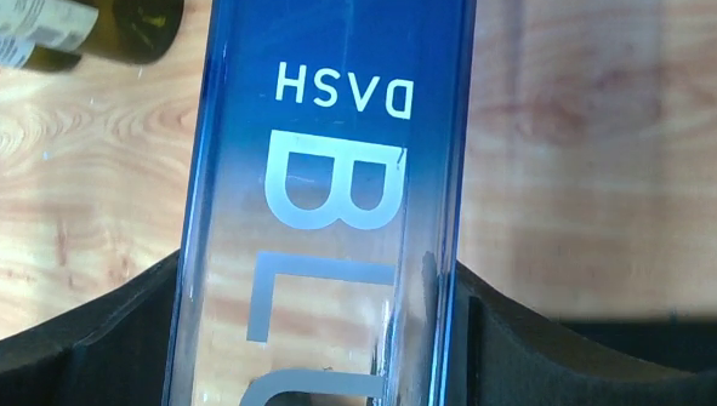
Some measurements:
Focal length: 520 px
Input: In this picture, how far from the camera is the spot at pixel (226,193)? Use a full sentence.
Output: Relative to the camera, the spot at pixel (226,193) sits at a depth of 106 mm.
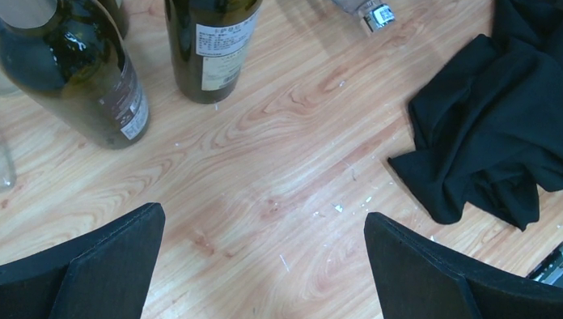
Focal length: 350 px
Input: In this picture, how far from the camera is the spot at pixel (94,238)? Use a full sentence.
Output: Relative to the camera, the spot at pixel (94,238) sits at a depth of 99 mm.
